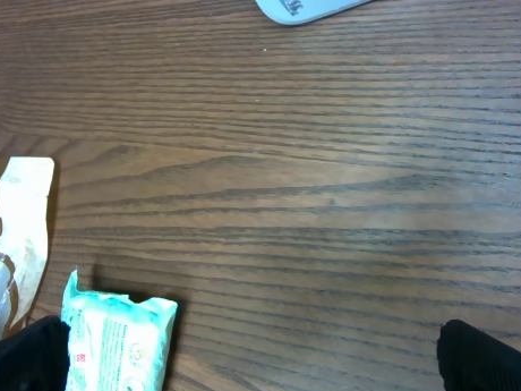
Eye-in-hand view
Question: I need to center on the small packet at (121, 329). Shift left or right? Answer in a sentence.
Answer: The lateral correction needed for the small packet at (121, 329) is to the left.

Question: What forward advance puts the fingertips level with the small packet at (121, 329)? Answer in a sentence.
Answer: Looking down the gripper's axis, the fingertips are behind the small packet at (121, 329) by 8.2 centimeters.

